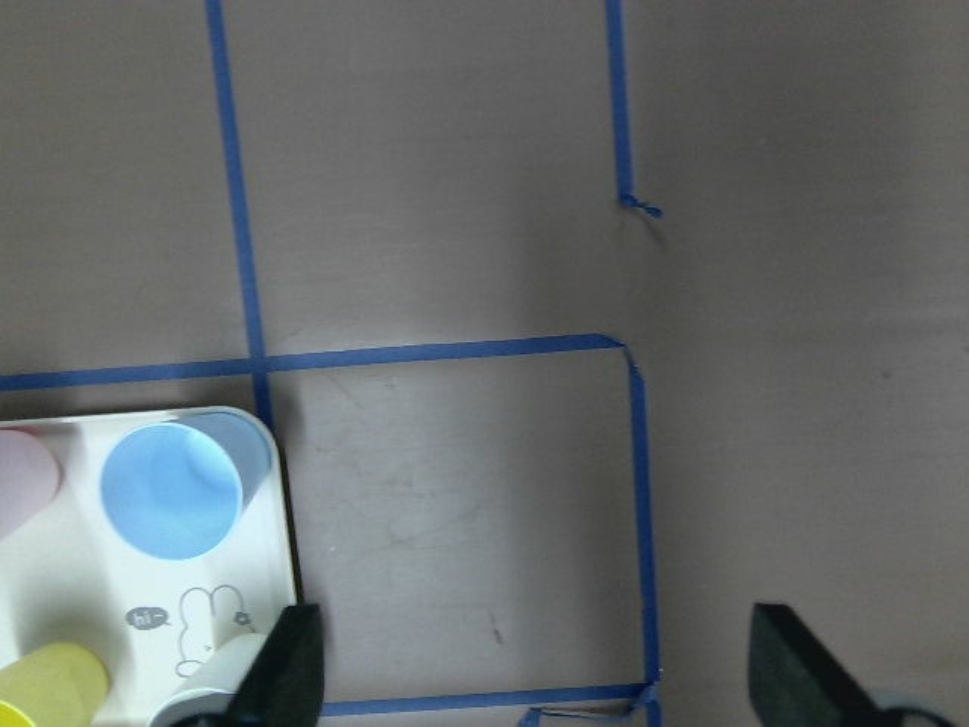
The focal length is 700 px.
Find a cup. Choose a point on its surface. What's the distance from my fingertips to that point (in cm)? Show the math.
Where the fingertips would meet: pixel (542, 618), depth: about 16.0 cm
Cup: pixel (179, 480), depth: about 44.0 cm
Ahead = object depth - fingertip depth = 44.0 - 16.0 = 28.0 cm
Right of the fingertips: about -20.6 cm
Down from the fingertips: about 1.4 cm
Distance = sqrt(ahead^2 + right^2 + down^2) = sqrt(28.0^2 + (-20.6)^2 + 1.4^2) = 34.8 cm
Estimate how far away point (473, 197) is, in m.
0.436
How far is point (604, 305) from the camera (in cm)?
44.4
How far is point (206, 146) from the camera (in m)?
0.431
